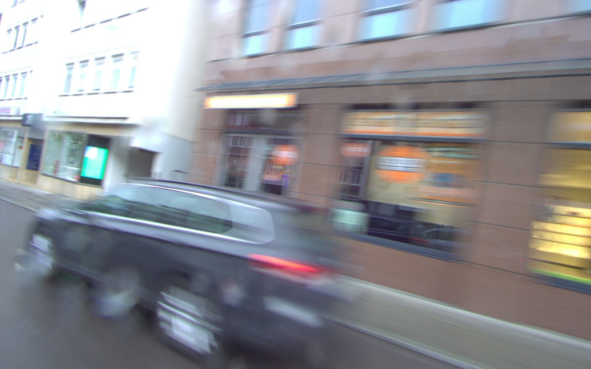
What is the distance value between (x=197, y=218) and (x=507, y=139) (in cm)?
496

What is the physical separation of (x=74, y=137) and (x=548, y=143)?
16373 mm

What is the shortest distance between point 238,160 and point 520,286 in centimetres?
784

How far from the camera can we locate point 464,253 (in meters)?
5.11

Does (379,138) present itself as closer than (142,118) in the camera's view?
Yes

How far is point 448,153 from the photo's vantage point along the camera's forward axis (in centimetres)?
554

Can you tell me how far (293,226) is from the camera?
2661 mm

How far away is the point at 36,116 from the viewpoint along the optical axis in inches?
562

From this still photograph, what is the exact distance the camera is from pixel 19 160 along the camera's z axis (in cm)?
1669

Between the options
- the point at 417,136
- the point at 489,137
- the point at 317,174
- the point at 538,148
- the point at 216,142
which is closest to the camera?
the point at 538,148

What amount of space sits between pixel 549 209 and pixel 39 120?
60.6 ft

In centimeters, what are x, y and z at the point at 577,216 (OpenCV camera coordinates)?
(1067, 87, 1153)

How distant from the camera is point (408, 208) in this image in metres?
5.87

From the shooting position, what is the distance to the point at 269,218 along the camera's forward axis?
2.58 m

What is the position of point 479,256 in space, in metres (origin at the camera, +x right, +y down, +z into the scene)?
(2.98, 1.00, 4.96)

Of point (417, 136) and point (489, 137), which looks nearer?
point (489, 137)

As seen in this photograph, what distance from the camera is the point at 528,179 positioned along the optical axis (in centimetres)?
476

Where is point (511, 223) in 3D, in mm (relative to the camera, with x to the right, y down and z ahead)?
(3398, 472, 4819)

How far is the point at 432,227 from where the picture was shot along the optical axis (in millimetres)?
5594

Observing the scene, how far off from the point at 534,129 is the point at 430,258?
8.44 feet

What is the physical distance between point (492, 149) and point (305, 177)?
3546 mm

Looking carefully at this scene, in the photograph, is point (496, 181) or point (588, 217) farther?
point (588, 217)

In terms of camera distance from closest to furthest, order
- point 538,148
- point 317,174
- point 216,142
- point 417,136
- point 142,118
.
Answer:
point 538,148 < point 417,136 < point 317,174 < point 216,142 < point 142,118
